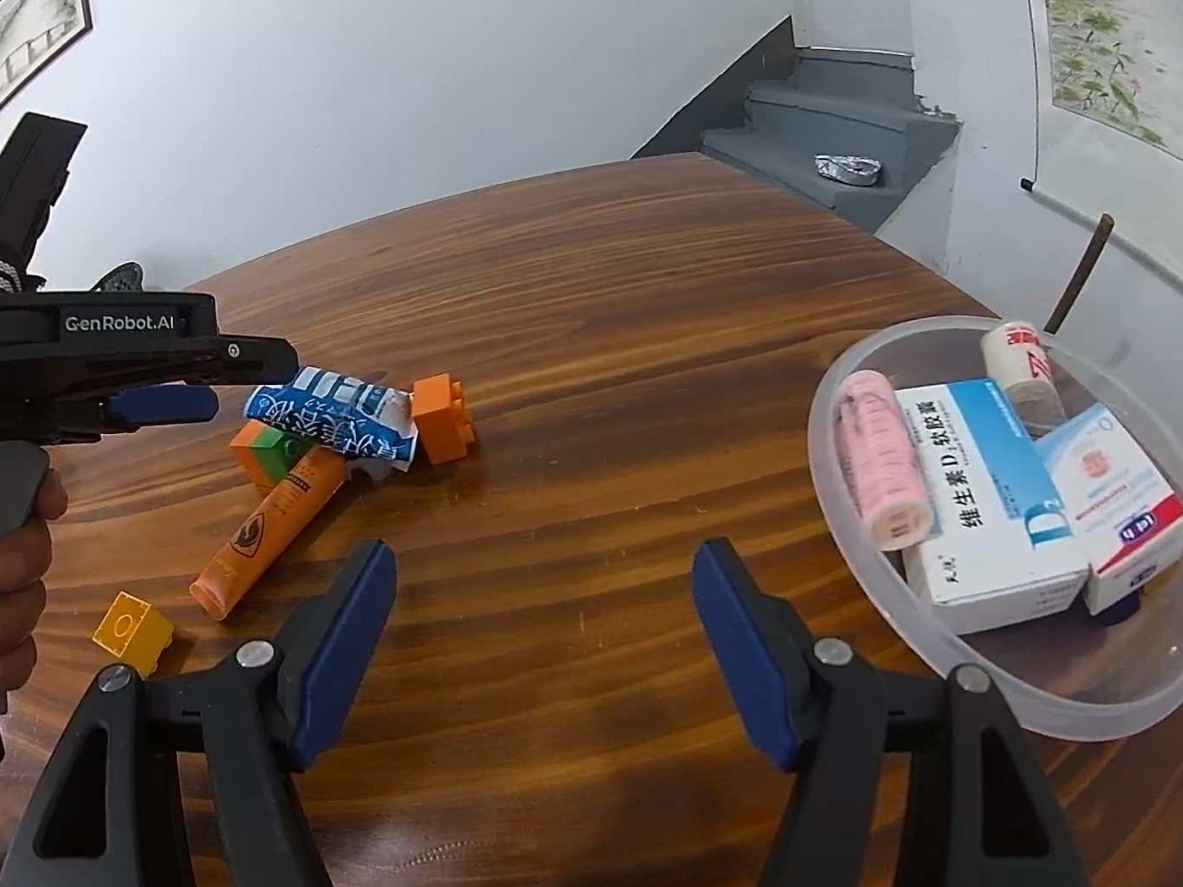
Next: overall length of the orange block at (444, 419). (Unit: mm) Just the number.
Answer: 45
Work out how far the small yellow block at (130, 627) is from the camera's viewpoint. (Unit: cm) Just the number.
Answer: 17.0
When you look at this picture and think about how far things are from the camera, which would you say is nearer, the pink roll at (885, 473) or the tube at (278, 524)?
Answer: pink roll
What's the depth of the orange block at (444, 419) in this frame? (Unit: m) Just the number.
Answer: 0.245
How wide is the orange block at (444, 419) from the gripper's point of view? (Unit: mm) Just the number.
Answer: 26
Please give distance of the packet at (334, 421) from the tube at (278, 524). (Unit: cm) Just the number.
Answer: 5.6
